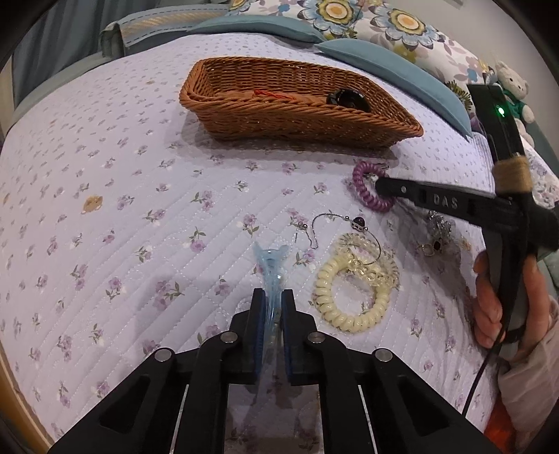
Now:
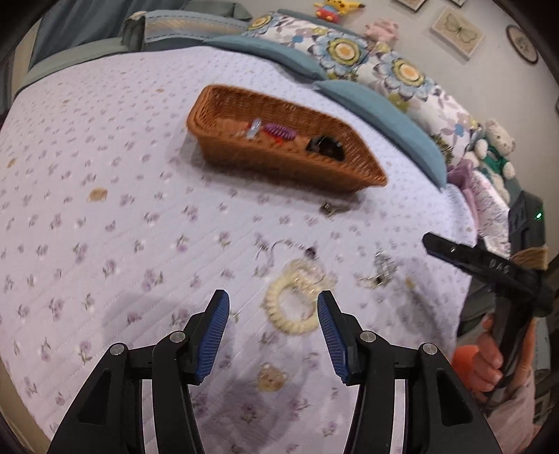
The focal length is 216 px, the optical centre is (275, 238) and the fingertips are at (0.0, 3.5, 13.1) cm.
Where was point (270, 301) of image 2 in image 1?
[321, 295]
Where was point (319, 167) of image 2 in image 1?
[347, 119]
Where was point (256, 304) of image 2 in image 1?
[304, 301]
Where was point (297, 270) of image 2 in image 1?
[347, 248]
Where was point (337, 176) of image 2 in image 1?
[370, 128]
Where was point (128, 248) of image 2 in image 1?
[132, 260]
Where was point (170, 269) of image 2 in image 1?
[187, 276]
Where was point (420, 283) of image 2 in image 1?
[474, 244]
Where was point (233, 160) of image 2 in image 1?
[244, 130]
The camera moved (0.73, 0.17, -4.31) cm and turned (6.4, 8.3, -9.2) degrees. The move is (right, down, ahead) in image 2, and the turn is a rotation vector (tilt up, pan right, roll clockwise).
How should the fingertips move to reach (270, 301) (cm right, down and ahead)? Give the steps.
In image 1: (321, 295)
Lens distortion: small
With the camera's turn undone = (321, 295) rotated by (-6.4, -8.3, 9.2) degrees = (278, 325)
Disparity in y = 325 - 301 = 24 px
Pixels from centre = 325 - 238 = 87 px
Depth = (focal length · move down - pixels from centre · move ahead) / disparity = (216 · 0.17 - 87 · (-4.31)) / 24 = (36.72 - (-374.97)) / 24 = 411.69 / 24 = 17.2 cm
Right of the camera = (x - centre x) · depth / focal length = (270 - 275) · 17.2 / 216 = -0.4 cm
Down from the camera = (y - centre y) · depth / focal length = (301 - 238) · 17.2 / 216 = 5.0 cm
From the fingertips = (right, down, depth) - fingertips = (-0.4, 5.0, 17.2) - (0.0, 3.5, 13.1) = (-0.4, 1.5, 4.1) cm
Would closing now pinch that exact spot? no
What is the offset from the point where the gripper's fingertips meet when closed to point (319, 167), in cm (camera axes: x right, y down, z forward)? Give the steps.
In image 1: (347, 119)
Lens distortion: too large to triangulate
Depth ≈ 24.0 cm
Right of the camera ≈ 5.2 cm
Down from the camera ≈ -8.4 cm
From the fingertips = (right, down, depth) - fingertips = (5.2, -8.4, 24.0) - (0.0, 3.5, 13.1) = (5.2, -11.9, 10.9) cm
Would closing now pinch that exact spot? no
